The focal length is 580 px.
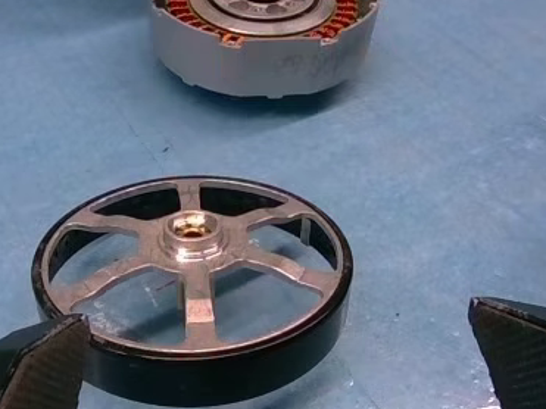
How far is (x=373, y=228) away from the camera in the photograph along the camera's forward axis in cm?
19.6

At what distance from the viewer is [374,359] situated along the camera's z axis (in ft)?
0.535

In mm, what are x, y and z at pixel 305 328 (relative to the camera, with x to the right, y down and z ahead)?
(7, 28, 127)

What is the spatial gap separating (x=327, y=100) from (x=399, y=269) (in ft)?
0.276

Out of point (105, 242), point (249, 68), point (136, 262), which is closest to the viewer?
point (136, 262)

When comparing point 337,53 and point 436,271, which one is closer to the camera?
point 436,271

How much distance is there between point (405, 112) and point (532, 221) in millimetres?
65

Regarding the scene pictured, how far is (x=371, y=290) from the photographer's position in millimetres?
179

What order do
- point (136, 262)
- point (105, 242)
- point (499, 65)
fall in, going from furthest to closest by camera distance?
point (499, 65)
point (105, 242)
point (136, 262)

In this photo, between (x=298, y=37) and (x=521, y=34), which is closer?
(x=298, y=37)

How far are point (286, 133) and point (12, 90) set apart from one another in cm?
10.8

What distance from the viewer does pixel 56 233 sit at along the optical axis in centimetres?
15.2

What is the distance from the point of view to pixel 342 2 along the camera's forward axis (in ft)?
0.788

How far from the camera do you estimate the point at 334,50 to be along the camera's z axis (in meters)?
0.216

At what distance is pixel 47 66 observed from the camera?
23.3cm

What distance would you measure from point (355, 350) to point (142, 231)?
0.069m

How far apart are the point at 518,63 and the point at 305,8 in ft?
0.353

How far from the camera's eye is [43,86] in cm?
22.5

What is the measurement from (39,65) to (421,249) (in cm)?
16.6

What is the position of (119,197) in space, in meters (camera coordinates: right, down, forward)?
(-0.046, -0.002, 0.173)

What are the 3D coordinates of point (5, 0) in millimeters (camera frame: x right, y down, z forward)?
(-123, -94, 262)

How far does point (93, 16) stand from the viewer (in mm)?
260

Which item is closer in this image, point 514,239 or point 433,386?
point 433,386
